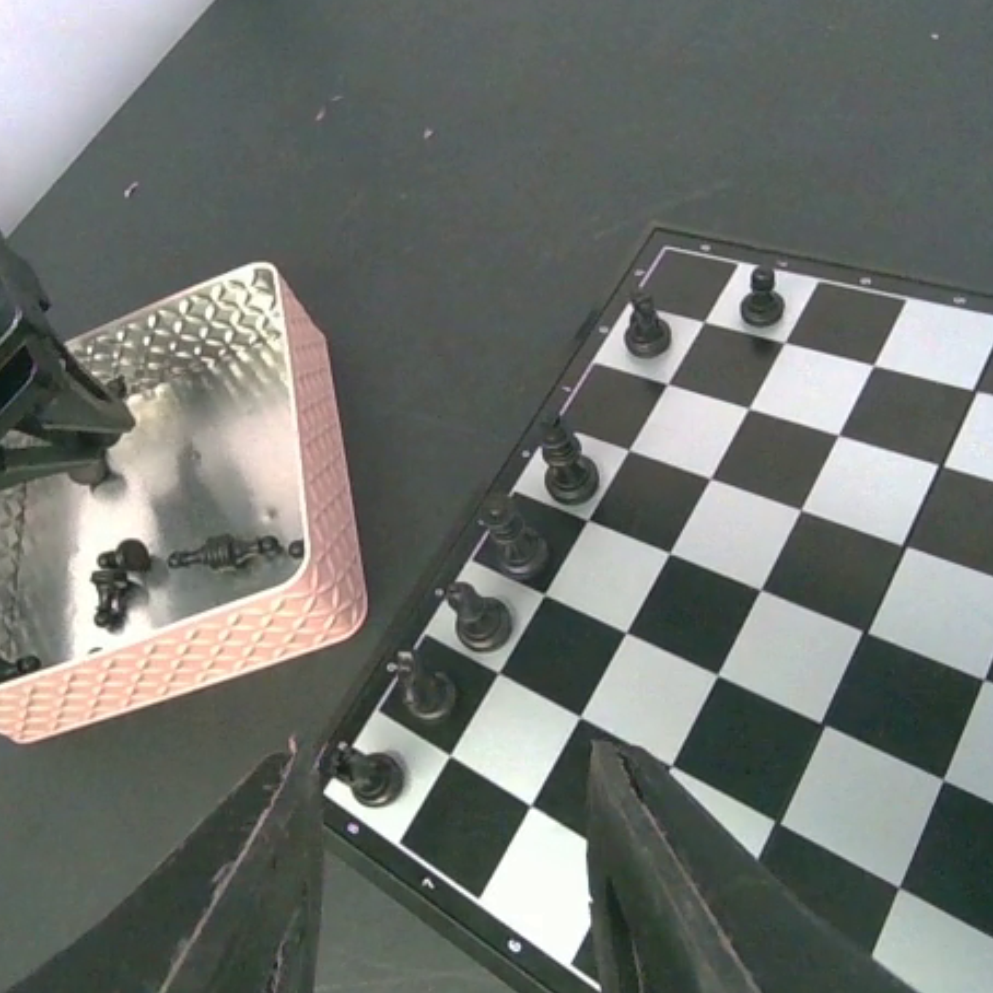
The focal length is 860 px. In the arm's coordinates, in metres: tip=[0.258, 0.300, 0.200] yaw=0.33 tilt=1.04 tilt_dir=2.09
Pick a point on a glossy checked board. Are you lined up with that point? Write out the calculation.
Glossy checked board: at (838, 587)
Where the gripper would land if lowered straight down: (643, 938)
Error right in the image ≈ 0.073 m
Error up in the image ≈ 0.096 m
Image right, in the arm's axes = (cos(yaw), sin(yaw)) = (cos(0.33), sin(0.33)) = (0.946, 0.324)
Image up, in the arm's axes = (-sin(yaw), cos(yaw)) = (-0.324, 0.946)
Move = error right · image right + error up · image up = 0.073 · (0.946, 0.324) + 0.096 · (-0.324, 0.946) = (0.038, 0.114) m
New position = tip + move = (0.258, 0.300) + (0.038, 0.114) = (0.296, 0.414) m
Distance to move = √(0.038² + 0.114²) = 0.120 m
Lined up (within 0.02 m)? 0.120 ≥ 0.02, so no
